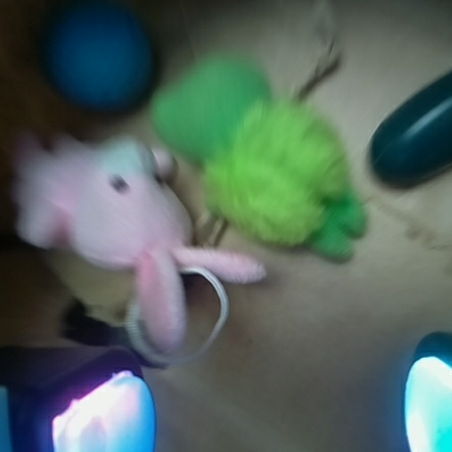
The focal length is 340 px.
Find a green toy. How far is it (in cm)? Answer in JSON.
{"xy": [274, 161], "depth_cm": 9.2}
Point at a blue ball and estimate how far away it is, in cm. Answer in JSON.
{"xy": [98, 58], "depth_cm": 11.3}
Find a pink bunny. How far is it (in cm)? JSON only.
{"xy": [91, 200], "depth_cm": 10.0}
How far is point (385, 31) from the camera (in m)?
0.115
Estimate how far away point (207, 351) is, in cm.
13.6
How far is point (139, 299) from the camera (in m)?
0.094
